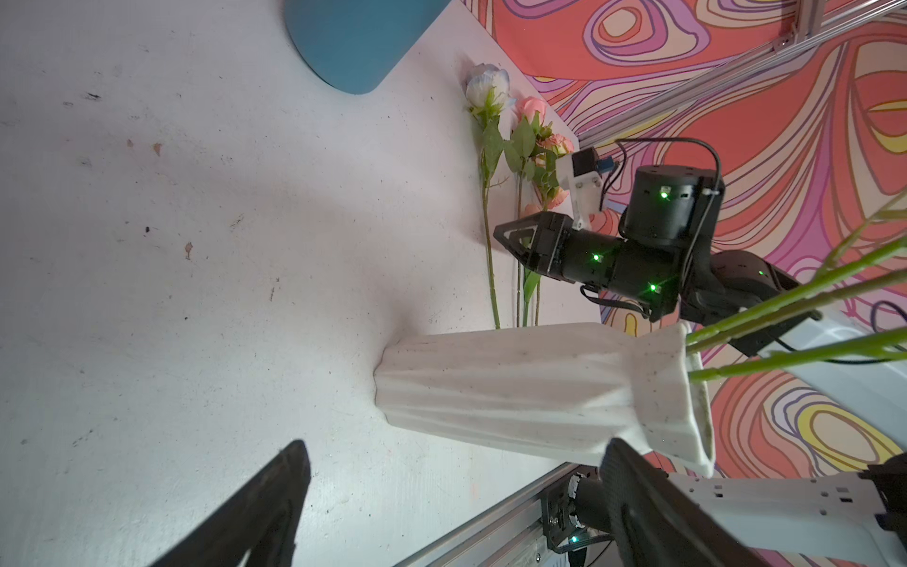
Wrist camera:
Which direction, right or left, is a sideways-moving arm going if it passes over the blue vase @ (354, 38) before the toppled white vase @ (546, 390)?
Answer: Right
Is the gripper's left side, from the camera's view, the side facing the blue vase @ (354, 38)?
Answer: Yes
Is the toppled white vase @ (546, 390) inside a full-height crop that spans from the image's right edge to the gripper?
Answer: Yes
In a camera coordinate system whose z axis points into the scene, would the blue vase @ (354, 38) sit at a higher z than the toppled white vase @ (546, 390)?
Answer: Yes
